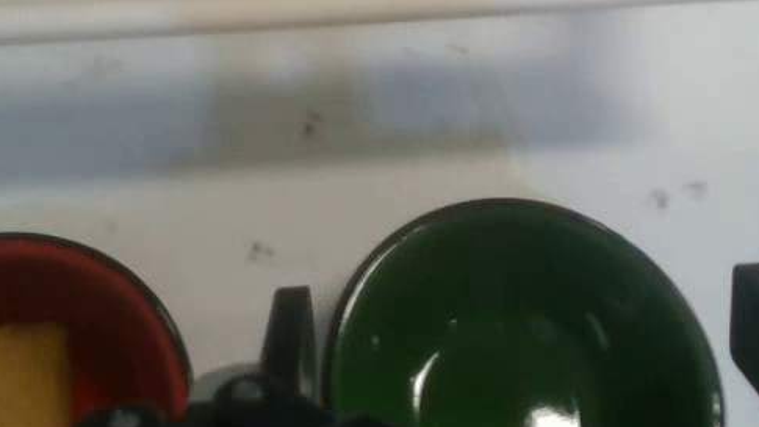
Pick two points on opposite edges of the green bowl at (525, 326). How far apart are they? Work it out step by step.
Real size ≈ 15.3 cm
Edge pixels: (328, 343), (695, 318)
Size in the image = √((695 − 328)² + (343 − 318)²) = 368 px
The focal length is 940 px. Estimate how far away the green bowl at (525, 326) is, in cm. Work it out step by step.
Distance = focal length × real size / size in the image = 940 × 15.3 / 368 = 39.1 cm
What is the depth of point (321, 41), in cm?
50.4
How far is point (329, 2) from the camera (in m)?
0.367
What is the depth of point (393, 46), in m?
0.504
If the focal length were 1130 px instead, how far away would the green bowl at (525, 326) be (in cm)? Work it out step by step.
Distance = focal length × real size / size in the image = 1130 × 15.3 / 368 = 47.0 cm
